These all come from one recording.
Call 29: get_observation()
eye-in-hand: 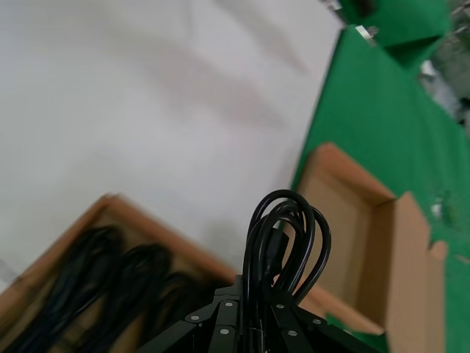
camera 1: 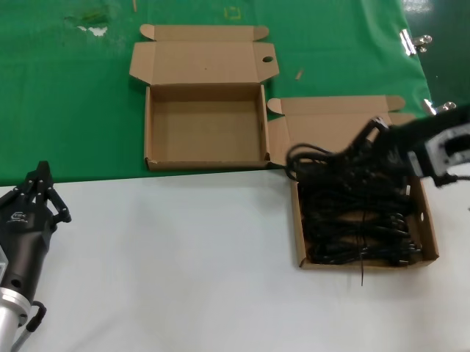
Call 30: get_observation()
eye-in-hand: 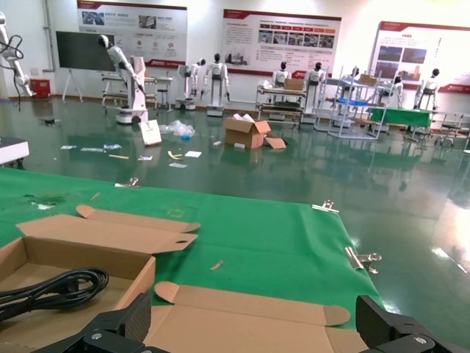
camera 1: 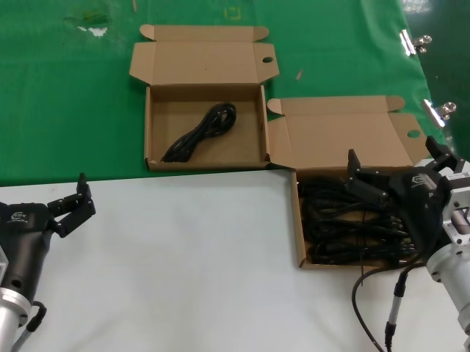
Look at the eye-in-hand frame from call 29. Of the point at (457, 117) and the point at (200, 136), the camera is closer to the point at (200, 136).
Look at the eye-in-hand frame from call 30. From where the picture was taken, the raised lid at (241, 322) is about 40.3 centimetres away.
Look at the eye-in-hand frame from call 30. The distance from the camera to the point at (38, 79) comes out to 625.7 centimetres.
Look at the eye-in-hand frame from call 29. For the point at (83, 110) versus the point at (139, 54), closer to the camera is the point at (83, 110).
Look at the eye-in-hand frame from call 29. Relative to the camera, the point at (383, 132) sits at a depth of 69.2 centimetres.
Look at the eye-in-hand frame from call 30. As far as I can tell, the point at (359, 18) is 568.1 centimetres from the camera.
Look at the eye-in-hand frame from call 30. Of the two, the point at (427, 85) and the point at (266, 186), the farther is the point at (427, 85).
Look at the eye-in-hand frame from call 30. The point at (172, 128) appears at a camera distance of 489.5 centimetres.
